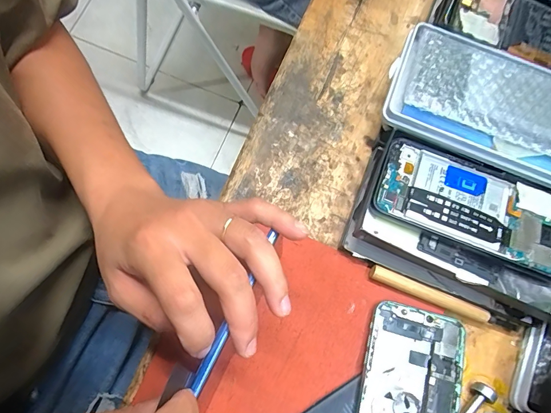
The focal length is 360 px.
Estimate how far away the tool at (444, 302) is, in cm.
29.5
